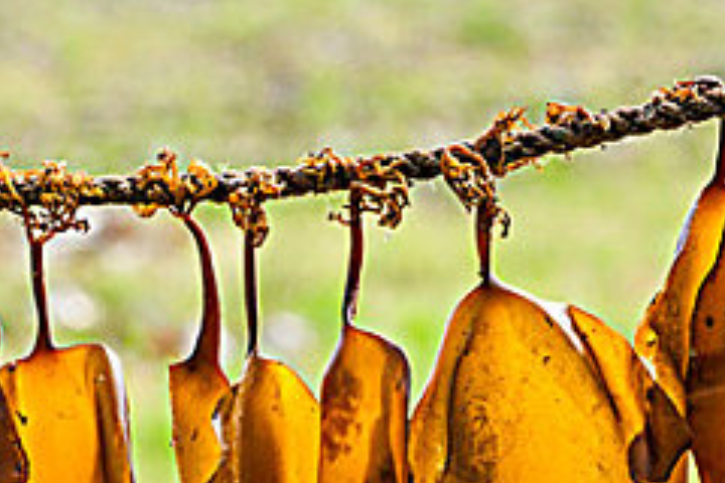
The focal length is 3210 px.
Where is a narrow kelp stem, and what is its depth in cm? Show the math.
Pixel: (209, 297)
Edge pixels: (194, 218), (209, 363)
Size in pixels = √((209 − 194)² + (363 − 218)²) = 146 px
Physical size ≈ 7.3 cm
Distance = focal length × physical size ÷ size in pixels = 3210 × 7.3 ÷ 146 = 160.5 cm
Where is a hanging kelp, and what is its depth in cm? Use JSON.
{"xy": [678, 318], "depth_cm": 160.1}
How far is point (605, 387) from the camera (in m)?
1.568
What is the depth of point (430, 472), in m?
1.562
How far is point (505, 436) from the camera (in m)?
1.566
